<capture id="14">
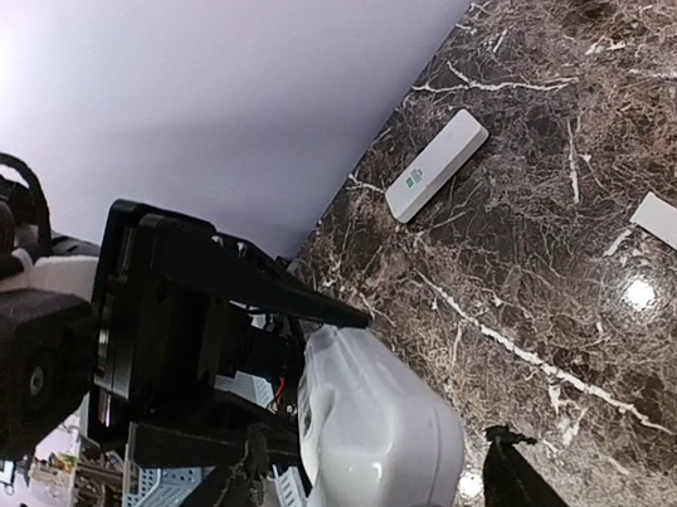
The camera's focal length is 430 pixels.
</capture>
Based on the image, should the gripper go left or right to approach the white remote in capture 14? right
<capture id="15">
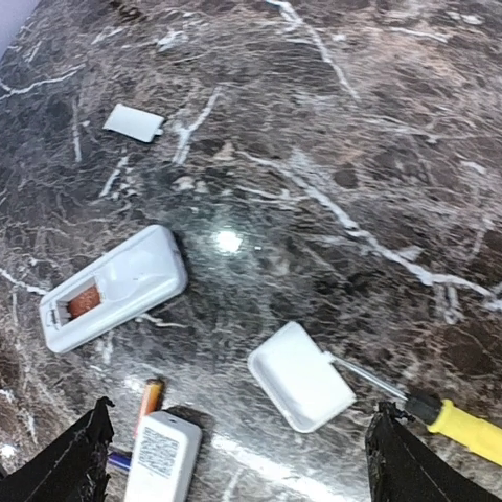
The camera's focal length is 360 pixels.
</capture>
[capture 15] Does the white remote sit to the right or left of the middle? left
